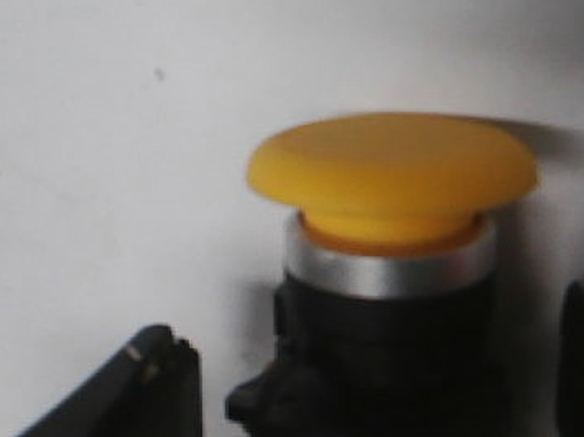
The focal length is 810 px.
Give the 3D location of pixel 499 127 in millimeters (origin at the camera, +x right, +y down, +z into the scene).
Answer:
(30, -13, 115)

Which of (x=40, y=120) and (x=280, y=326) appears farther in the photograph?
(x=40, y=120)

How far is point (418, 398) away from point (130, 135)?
0.066m

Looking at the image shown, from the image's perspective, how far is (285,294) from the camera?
114mm

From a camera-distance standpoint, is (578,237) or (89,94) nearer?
(578,237)

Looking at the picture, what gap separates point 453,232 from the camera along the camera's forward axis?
10.2 centimetres

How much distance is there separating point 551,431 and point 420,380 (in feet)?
0.105

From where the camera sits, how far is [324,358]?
0.108 m

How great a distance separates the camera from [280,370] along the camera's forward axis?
0.369 feet

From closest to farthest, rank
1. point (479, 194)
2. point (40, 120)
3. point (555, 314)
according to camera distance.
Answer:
point (479, 194)
point (555, 314)
point (40, 120)

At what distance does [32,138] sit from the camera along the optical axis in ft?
0.477

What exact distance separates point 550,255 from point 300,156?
4.2 cm

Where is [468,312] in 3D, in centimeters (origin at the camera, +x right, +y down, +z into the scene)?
(2.3, 1.2, 10.4)

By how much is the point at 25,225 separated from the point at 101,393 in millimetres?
63

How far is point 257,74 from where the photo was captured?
0.127 meters

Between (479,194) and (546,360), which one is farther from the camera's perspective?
(546,360)

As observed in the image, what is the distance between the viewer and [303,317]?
108 mm

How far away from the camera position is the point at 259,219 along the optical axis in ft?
0.436

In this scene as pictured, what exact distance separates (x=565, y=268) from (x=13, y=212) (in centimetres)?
9.6

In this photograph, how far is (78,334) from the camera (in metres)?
0.152

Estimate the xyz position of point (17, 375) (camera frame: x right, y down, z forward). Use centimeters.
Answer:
(-5.1, 2.9, 15.9)

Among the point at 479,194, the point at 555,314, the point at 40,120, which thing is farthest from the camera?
the point at 40,120
